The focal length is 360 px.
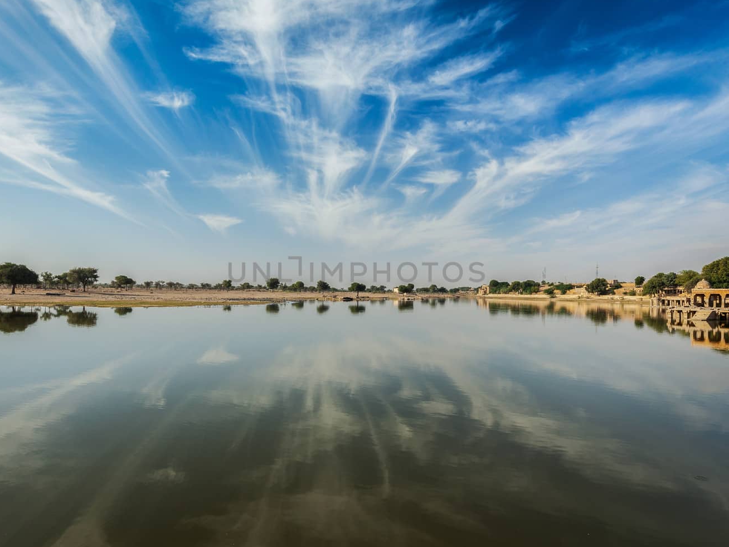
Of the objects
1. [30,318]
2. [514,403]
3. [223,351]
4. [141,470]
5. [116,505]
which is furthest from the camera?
[30,318]

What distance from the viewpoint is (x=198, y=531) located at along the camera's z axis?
25.2ft

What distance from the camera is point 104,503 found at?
338 inches

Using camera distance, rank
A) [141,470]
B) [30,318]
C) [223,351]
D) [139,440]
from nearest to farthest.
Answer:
[141,470]
[139,440]
[223,351]
[30,318]

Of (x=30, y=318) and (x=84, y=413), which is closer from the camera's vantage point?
(x=84, y=413)

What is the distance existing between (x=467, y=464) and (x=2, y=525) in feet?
38.1

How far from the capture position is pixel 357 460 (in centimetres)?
1116

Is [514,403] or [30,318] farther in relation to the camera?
[30,318]

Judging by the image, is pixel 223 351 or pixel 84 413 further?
pixel 223 351

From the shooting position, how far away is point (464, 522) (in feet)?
27.2

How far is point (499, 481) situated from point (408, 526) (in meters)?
3.51

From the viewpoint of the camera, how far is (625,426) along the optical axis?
49.6 ft

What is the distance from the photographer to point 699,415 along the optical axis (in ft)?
55.2

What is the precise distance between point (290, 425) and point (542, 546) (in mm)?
9047

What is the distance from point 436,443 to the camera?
497 inches

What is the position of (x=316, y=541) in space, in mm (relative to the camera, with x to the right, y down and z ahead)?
(-1012, 5606, 7469)

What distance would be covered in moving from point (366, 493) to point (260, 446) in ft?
14.5

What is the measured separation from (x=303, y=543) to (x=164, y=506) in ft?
12.1

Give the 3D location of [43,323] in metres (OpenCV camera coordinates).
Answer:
(-42.29, 6.77, 46.00)

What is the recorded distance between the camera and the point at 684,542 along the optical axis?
7.98 m

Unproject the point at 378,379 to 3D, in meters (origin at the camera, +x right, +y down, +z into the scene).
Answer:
(0.75, 6.44, 21.56)

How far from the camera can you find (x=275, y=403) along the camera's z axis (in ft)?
53.8

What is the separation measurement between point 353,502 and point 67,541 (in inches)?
240
